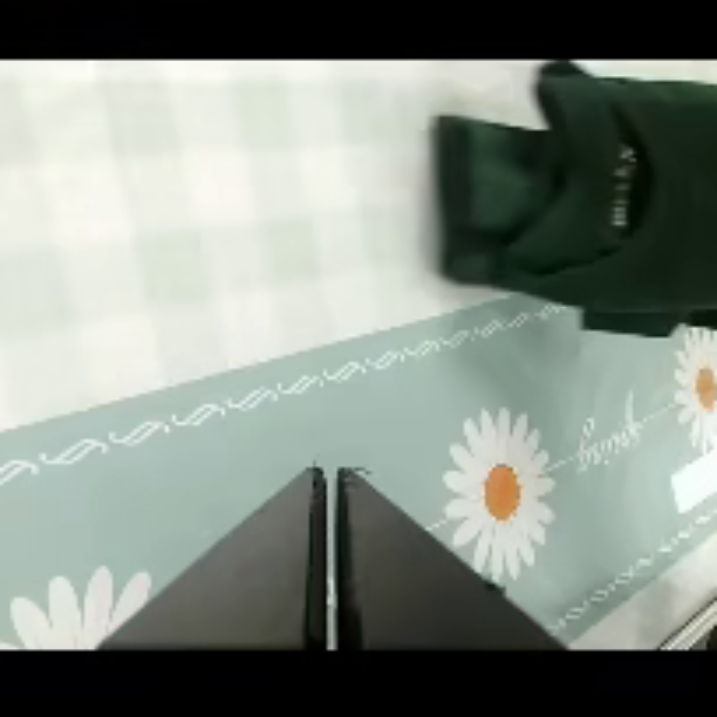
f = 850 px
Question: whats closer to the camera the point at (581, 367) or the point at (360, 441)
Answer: The point at (360, 441)

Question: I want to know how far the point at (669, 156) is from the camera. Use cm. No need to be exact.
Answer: Roughly 46 cm

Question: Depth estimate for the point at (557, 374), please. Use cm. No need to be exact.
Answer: Roughly 63 cm

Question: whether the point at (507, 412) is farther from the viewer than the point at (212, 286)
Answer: Yes

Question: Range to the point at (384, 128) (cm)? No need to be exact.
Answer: Roughly 54 cm

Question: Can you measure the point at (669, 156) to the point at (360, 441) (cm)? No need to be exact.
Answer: Roughly 23 cm

